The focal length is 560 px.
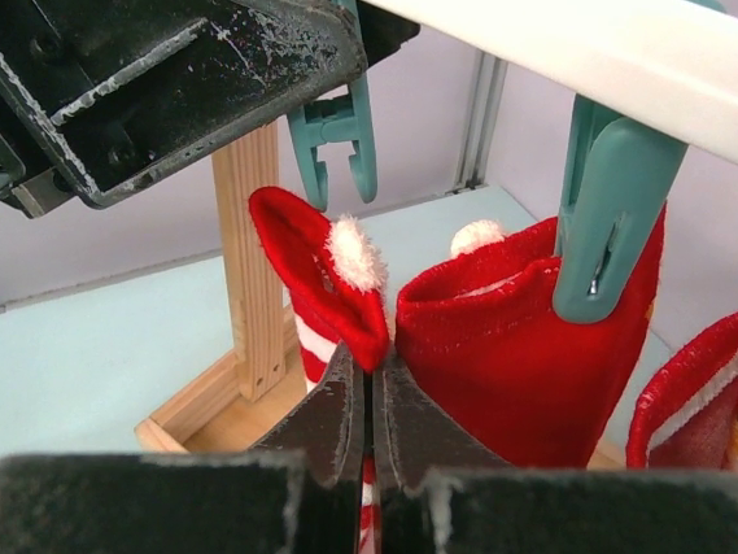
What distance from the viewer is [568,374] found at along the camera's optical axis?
13.9 centimetres

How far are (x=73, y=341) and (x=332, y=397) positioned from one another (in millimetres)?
564

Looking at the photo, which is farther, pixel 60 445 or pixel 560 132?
pixel 560 132

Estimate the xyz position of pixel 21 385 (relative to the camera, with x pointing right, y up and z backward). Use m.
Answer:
(-0.335, -0.105, -0.536)

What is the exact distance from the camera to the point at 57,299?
619 mm

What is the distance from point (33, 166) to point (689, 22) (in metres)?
0.151

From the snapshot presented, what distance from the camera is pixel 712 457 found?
0.408 ft

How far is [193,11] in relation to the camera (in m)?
0.122

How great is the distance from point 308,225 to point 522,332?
0.060 m

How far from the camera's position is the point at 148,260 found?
72.2cm

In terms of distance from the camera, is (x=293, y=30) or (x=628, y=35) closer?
(x=628, y=35)

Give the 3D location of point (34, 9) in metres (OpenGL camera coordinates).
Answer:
(-0.080, 0.064, -0.134)

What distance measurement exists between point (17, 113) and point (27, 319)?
539 mm

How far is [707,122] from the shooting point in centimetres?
7.7

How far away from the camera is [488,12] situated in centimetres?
8.9

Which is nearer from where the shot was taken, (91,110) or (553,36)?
(553,36)

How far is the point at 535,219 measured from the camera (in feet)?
2.475

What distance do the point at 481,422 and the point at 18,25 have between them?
5.84 inches

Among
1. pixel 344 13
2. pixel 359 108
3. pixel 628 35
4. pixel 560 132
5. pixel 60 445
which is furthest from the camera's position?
pixel 560 132

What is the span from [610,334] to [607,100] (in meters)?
0.066

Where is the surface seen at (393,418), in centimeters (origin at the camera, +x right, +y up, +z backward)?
(0.4, -2.3, -9.0)

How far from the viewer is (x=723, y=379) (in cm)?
12.1

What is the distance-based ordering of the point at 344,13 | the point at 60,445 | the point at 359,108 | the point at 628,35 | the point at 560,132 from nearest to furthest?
1. the point at 628,35
2. the point at 344,13
3. the point at 359,108
4. the point at 60,445
5. the point at 560,132
